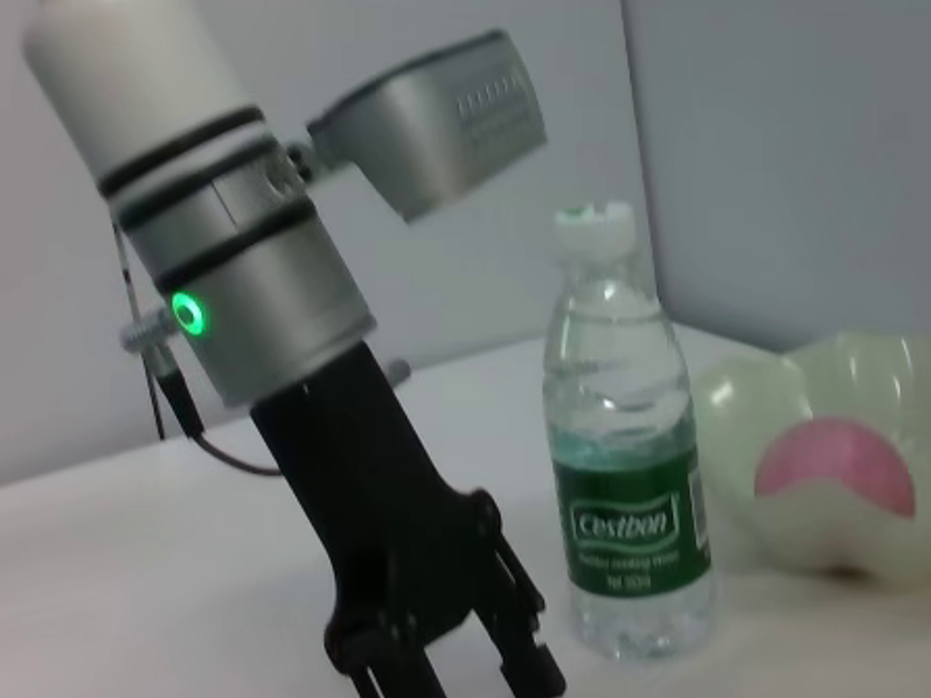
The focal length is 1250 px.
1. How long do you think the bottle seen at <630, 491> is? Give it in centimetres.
18.2 centimetres
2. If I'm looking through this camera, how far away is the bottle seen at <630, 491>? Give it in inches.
19.0 inches
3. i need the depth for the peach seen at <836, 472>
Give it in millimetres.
529 millimetres
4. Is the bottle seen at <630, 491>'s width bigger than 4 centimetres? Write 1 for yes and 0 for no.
1
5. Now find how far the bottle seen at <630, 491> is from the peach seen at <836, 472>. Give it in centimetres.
10.1 centimetres
